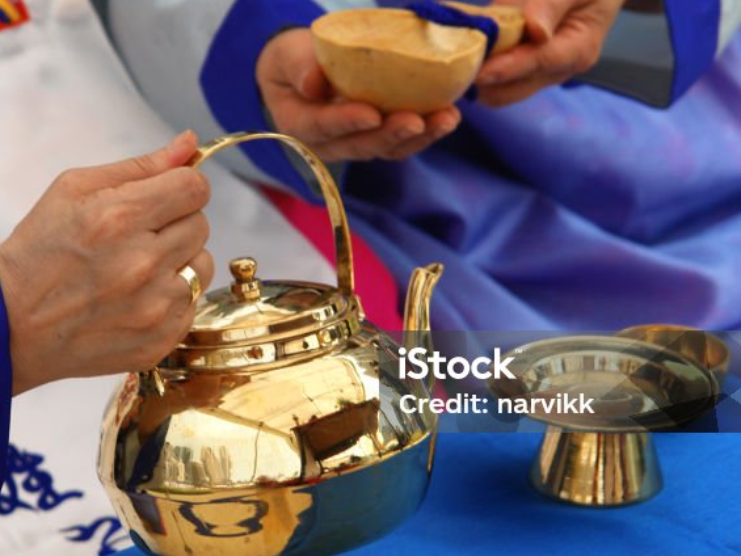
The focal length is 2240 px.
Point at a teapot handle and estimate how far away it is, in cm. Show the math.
Location: (321, 184)
Opposite edges: (241, 133), (354, 293)
Size in the image = √((354 − 241)² + (293 − 133)²) = 196 px
Physical size ≈ 9.5 cm
Depth = focal length × physical size ÷ size in the image = 2240 × 9.5 ÷ 196 = 108.6 cm
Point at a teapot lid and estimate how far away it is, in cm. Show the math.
Location: (264, 323)
Opposite edges: (161, 362), (358, 303)
Size in the image = √((358 − 161)² + (362 − 303)²) = 206 px
Physical size ≈ 9.5 cm
Depth = focal length × physical size ÷ size in the image = 2240 × 9.5 ÷ 206 = 103.3 cm
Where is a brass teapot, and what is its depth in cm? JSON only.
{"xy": [272, 418], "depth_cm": 100.3}
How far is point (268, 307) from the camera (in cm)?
104.2
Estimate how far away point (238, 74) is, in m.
1.515
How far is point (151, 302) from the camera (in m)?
1.033
